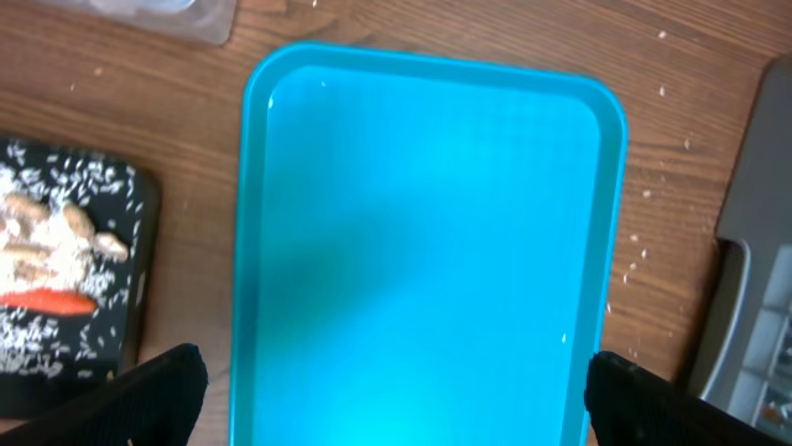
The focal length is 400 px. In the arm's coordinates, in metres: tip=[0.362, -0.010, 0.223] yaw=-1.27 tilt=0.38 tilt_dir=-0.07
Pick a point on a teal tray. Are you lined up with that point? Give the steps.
Teal tray: pixel (433, 165)
Spot straight below the gripper: (354, 237)
Offset right in the picture ≈ 0.062 m
Offset up in the picture ≈ 0.058 m
Picture right, in the arm's axes = (cos(yaw), sin(yaw)) = (cos(-1.27), sin(-1.27)) = (0.296, -0.955)
Picture up, in the arm's axes = (-sin(yaw), cos(yaw)) = (0.955, 0.296)
Move = offset right * picture right + offset up * picture up = 0.062 * (0.296, -0.955) + 0.058 * (0.955, 0.296) = (0.074, -0.042) m
Goal = tip + move = (0.362, -0.010) + (0.074, -0.042) = (0.436, -0.052) m
Length of the move = sqrt(0.074^2 + (-0.042)^2) = 0.085 m
Lined up (within 0.02 m)? 0.085 >= 0.02, so no
